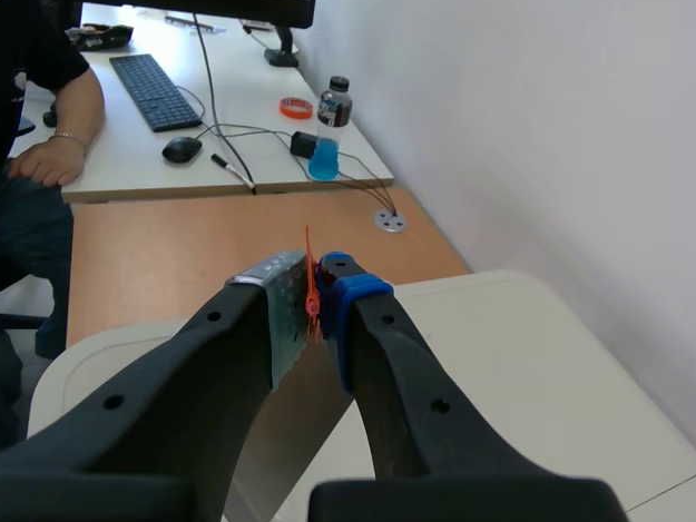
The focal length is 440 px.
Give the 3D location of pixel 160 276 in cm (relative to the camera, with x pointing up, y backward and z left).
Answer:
(-2.5, -71.2, 30.4)

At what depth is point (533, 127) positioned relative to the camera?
0.68 m

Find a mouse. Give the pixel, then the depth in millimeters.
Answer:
(179,149), 903 millimeters

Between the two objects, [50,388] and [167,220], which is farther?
[167,220]

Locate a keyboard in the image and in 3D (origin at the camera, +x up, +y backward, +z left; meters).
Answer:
(155, 92), at (0.412, -1.065, 0.472)

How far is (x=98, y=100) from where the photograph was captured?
92.8 centimetres

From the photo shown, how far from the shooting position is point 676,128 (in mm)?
498

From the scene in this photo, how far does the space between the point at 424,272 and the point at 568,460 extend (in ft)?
1.62

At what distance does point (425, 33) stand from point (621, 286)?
621 millimetres

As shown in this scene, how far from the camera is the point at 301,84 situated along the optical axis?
4.279 feet

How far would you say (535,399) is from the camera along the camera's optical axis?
41.1 centimetres

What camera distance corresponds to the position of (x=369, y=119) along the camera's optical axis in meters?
1.15

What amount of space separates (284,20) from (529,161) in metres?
0.81

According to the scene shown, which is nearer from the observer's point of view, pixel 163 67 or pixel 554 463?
pixel 554 463

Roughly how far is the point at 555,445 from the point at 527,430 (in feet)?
0.09

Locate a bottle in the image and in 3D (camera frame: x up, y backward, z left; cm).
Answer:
(329,131), at (27.2, -91.7, 4.0)

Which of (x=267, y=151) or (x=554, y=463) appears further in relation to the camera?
(x=267, y=151)

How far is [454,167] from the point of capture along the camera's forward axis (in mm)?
869

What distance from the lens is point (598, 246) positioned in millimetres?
612

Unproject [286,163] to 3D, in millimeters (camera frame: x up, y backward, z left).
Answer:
(222, -989, 138)
